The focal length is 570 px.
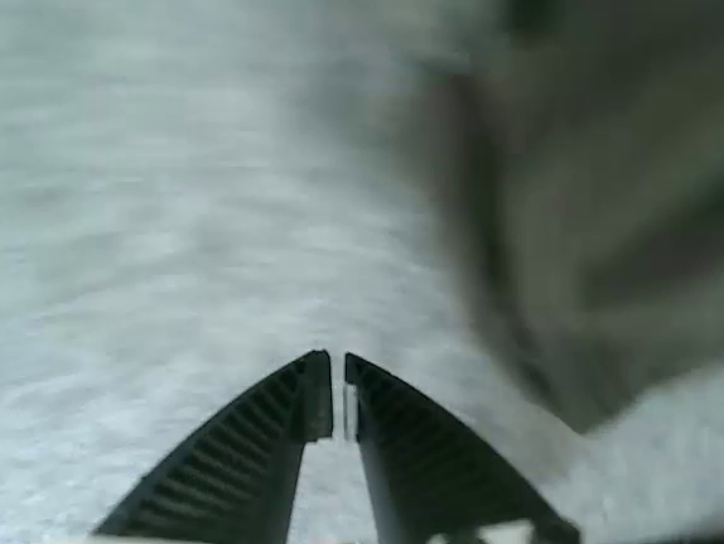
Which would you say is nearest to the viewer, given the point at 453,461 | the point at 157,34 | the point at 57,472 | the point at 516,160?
the point at 453,461

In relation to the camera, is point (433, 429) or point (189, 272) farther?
point (189, 272)

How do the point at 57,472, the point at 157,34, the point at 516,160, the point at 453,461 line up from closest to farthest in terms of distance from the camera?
the point at 453,461
the point at 157,34
the point at 516,160
the point at 57,472

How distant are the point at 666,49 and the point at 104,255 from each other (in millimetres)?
151

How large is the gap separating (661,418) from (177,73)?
203 millimetres

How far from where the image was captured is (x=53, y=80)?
0.422 feet

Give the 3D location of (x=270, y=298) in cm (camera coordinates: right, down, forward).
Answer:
(-2.7, 0.8, 16.8)

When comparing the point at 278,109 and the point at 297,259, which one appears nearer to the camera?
the point at 278,109

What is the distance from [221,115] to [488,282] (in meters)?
0.089

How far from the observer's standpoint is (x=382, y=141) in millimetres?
142

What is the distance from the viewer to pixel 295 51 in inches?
5.06

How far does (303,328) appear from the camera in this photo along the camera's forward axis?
0.577 ft

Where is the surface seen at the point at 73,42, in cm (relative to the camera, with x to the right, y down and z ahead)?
(-6.2, -5.0, 12.4)

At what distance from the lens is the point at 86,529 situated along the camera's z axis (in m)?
0.233

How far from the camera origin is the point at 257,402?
11.3 centimetres

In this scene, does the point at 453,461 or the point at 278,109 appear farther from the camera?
the point at 278,109

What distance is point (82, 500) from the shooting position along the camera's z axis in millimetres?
221

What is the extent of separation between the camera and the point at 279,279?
16.5 centimetres

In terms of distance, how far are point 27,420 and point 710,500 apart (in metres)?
0.281

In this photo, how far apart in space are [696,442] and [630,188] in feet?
0.428

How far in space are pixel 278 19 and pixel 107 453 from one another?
16.1cm

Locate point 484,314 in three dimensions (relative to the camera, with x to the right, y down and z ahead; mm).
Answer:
(38, 13, 177)

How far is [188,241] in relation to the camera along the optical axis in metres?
0.155
